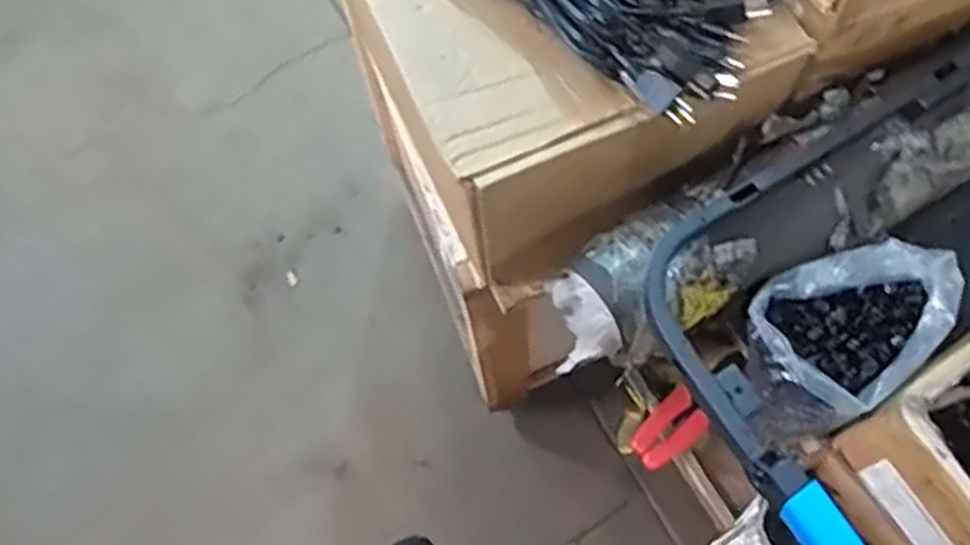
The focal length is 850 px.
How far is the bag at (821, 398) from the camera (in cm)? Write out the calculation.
Opposite edges: (745, 324), (956, 324)
Physical span: about 19.8 cm
Apparent span = 956 - 745 = 211 px
Distance = focal length * physical span / apparent span = 850 * 19.8 / 211 = 79.8 cm
